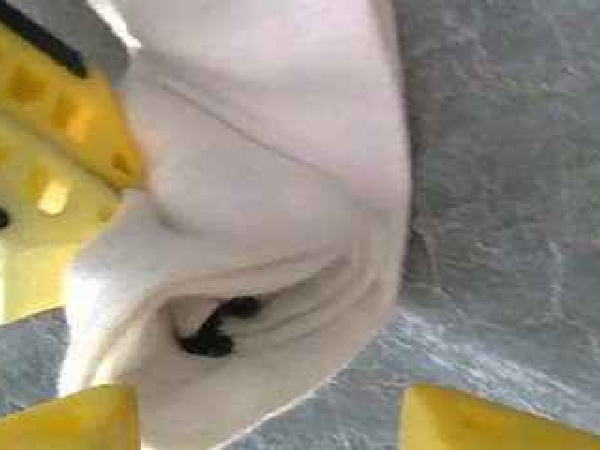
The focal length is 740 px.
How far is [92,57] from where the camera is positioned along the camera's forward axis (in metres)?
0.21

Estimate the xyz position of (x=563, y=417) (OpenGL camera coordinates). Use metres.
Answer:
(0.045, -0.032, -0.130)

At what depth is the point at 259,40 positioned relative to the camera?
0.14 m

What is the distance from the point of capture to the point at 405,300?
0.487 feet

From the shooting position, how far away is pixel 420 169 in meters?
0.14

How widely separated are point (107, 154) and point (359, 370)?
0.229 feet

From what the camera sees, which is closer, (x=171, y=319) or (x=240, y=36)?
(x=171, y=319)

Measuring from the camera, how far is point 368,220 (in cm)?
13.9

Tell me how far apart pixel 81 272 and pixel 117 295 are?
0.01 meters

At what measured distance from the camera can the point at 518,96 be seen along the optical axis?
0.12m

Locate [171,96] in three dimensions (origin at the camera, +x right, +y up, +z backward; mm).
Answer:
(-28, 28, -159)

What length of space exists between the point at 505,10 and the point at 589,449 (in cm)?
7.5

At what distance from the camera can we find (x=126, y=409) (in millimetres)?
88

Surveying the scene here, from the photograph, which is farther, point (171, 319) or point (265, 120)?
point (265, 120)

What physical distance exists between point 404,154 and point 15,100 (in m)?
0.08

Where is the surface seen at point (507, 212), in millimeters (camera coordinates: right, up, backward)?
(36, 2, -130)

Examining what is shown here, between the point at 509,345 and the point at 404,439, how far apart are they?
0.147 feet

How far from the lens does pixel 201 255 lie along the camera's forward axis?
0.13 metres

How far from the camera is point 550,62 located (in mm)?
119
